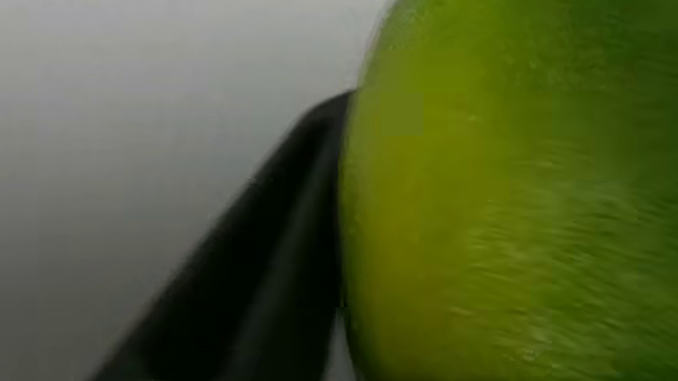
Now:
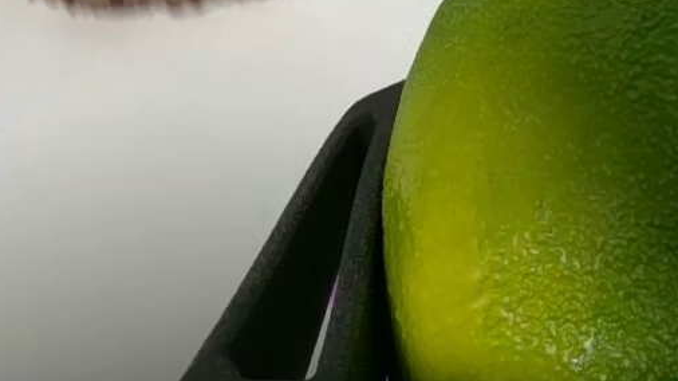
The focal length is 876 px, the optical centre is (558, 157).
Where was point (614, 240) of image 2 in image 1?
moved
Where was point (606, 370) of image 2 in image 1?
moved
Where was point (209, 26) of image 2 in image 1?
out of view
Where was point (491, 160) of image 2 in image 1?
moved
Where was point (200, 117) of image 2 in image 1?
out of view
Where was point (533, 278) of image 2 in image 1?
moved
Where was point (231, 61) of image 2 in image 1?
out of view
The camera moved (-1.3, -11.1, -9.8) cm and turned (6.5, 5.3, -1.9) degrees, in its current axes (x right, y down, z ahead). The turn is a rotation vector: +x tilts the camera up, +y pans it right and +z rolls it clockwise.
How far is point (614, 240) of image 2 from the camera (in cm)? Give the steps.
In image 1: it moved, so can't triangulate
Depth ≈ 8.0 cm
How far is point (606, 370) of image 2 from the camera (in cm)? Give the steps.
In image 1: it moved, so can't triangulate
Depth ≈ 8.0 cm
